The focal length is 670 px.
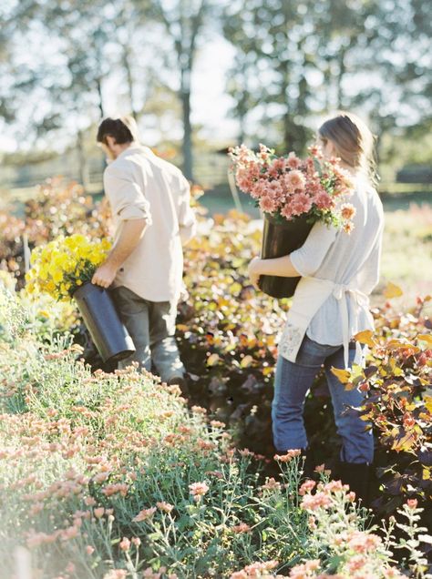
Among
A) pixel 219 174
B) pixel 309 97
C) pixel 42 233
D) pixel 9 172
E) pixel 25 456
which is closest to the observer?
pixel 25 456

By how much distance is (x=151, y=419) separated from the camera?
268 centimetres

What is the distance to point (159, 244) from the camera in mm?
3629

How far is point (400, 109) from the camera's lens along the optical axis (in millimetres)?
29078

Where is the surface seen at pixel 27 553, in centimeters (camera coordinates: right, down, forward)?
(-48, 68, 172)

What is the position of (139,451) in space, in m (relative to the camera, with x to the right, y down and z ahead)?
(-0.26, 0.55, 2.26)

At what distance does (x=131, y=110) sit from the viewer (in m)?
28.8

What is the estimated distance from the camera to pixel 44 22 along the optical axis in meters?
27.7

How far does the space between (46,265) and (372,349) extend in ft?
5.46

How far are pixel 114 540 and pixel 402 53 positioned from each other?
99.2ft

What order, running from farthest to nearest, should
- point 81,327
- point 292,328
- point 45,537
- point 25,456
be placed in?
point 81,327
point 292,328
point 25,456
point 45,537

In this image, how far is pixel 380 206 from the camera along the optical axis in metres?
2.88

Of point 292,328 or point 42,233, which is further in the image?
point 42,233

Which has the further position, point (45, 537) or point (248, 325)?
point (248, 325)

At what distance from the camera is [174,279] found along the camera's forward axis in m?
3.68

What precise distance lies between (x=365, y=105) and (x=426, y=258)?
20.7 meters

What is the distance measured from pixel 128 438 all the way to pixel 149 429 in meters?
0.22

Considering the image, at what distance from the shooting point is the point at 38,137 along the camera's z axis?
96.1 feet

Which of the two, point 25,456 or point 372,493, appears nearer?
point 25,456

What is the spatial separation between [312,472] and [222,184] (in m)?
28.8

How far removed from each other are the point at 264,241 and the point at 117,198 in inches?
34.9

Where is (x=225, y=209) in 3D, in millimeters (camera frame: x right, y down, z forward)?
(339, -2823, 23609)

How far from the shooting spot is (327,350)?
288 cm
